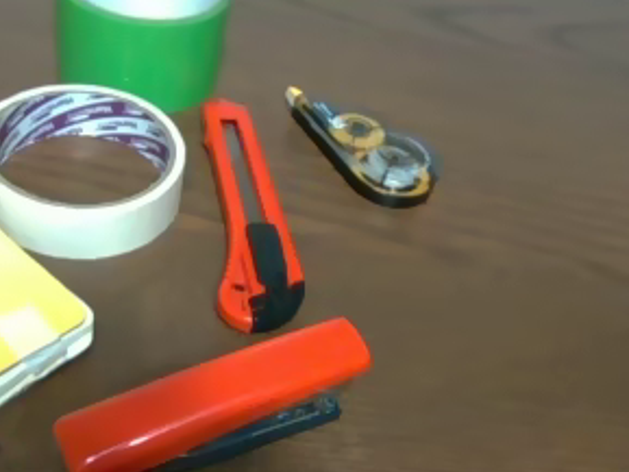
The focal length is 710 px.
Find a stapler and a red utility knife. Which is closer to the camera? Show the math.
Stapler: pixel (242, 401), depth ≈ 23.7 cm
Red utility knife: pixel (262, 281), depth ≈ 28.5 cm
Comparison: 23.7 < 28.5
Closer: stapler
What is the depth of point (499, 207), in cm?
36.5
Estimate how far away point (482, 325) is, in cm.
31.1
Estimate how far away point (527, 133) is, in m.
0.416
